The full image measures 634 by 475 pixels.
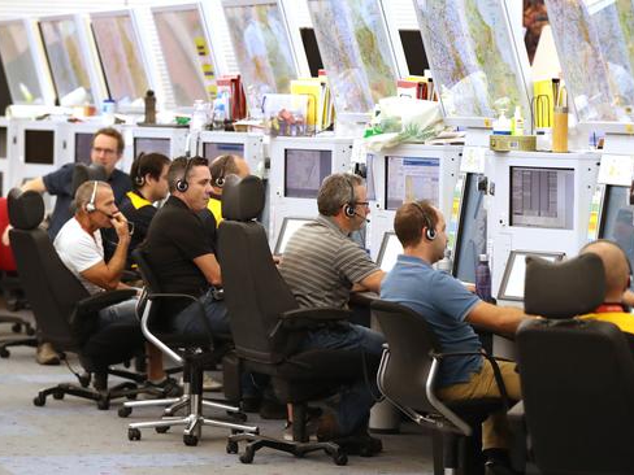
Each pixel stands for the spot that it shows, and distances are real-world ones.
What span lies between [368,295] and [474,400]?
253 cm

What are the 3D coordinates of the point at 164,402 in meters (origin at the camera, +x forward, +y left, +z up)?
(14.11, 0.67, -0.73)

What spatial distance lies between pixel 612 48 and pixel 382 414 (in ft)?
9.77

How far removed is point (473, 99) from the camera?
13347 mm

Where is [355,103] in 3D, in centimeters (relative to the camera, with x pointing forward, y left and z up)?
(1529, -18, 64)

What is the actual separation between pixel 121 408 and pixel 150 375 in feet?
2.71

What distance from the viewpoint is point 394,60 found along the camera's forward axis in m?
14.8

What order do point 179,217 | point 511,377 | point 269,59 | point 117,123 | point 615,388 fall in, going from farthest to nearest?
point 117,123 > point 269,59 > point 179,217 > point 511,377 > point 615,388

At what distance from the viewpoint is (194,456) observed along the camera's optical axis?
498 inches

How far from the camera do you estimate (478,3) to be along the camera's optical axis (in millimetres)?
12870

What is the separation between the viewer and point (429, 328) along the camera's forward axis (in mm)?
10517

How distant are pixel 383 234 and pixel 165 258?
3.18ft

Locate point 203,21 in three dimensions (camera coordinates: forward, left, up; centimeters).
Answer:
(1881, 67, 127)

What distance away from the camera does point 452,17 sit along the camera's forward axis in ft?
43.5

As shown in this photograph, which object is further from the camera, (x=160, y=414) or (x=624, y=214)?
(x=160, y=414)

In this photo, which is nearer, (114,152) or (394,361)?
(394,361)

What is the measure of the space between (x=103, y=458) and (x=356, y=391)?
102 centimetres

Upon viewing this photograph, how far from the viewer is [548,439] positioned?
8878 millimetres

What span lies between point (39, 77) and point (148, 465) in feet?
39.6

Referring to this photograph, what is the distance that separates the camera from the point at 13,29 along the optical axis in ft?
80.6

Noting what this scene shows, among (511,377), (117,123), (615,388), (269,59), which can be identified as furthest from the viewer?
(117,123)

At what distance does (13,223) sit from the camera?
567 inches

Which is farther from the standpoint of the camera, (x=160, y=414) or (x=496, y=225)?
(x=160, y=414)
